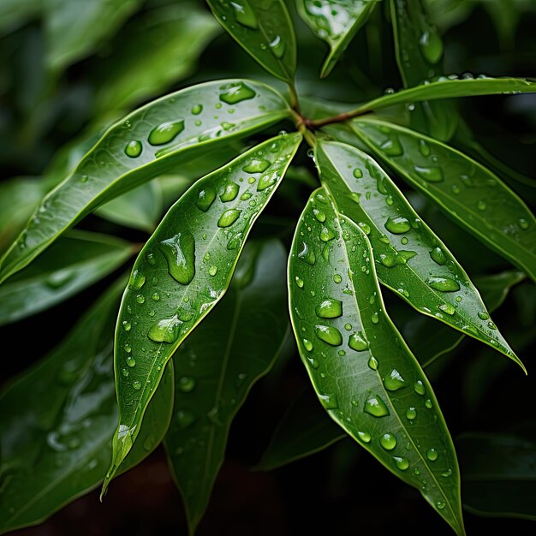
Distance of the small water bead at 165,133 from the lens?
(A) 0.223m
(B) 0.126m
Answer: (A) 0.223m
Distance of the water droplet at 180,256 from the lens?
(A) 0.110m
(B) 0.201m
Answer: (B) 0.201m
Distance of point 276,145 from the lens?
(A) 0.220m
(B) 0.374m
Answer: (A) 0.220m
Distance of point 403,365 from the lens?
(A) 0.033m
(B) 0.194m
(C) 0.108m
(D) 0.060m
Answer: (B) 0.194m
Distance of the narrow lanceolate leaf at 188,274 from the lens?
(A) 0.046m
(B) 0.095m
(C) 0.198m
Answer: (C) 0.198m
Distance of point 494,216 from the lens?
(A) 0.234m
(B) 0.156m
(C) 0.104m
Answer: (A) 0.234m
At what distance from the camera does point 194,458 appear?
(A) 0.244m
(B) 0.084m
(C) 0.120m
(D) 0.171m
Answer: (A) 0.244m
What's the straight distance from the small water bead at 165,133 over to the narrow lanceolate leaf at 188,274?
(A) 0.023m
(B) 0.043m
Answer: (B) 0.043m
